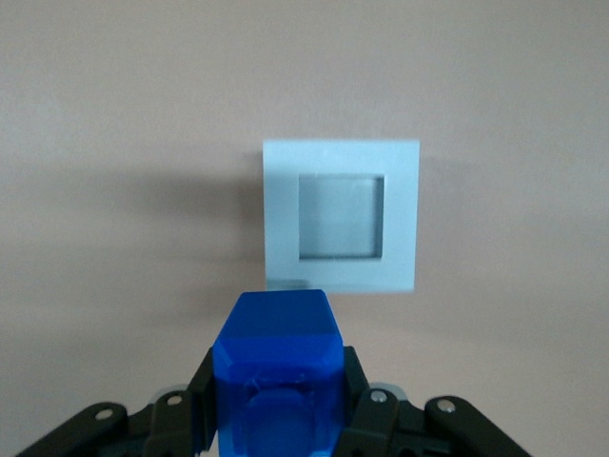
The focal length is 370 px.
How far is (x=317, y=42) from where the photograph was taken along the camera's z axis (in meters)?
0.28

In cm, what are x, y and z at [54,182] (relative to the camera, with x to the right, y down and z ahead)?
(-19.6, -3.6, 28.1)

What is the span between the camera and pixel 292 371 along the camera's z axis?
120 millimetres

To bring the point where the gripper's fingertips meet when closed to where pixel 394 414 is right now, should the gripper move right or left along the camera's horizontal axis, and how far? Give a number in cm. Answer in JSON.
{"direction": "right", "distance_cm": 3.2}

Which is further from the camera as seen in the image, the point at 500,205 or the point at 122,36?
the point at 500,205

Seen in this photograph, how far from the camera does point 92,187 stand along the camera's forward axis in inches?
11.12

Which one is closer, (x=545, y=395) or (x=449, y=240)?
(x=449, y=240)

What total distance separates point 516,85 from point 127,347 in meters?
0.38

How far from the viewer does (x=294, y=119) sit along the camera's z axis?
28.3cm

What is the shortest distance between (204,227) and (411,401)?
0.23 meters

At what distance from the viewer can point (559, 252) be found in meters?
0.30

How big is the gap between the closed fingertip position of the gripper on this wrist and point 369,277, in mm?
86

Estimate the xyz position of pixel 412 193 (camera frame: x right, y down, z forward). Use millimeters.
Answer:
(61, -21, 216)

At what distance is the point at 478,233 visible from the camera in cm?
29.9

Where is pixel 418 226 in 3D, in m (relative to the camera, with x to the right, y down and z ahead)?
(0.089, -0.002, 0.297)

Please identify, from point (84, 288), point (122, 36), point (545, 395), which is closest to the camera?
point (122, 36)

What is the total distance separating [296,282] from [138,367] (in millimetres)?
175

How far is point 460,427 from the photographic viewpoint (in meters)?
0.09

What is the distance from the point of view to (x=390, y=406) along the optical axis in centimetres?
10.0

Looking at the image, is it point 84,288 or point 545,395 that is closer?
point 84,288

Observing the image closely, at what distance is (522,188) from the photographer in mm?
297

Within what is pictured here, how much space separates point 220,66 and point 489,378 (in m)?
0.34

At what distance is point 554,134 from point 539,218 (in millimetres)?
68

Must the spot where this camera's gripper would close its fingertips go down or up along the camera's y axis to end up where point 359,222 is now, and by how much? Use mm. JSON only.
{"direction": "up", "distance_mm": 57}

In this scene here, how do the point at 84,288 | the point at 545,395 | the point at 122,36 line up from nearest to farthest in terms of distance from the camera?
the point at 122,36
the point at 84,288
the point at 545,395

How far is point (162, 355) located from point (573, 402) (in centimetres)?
35.9

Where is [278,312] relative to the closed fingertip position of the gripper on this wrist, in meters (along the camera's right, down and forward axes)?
(-0.003, -0.018, 0.001)
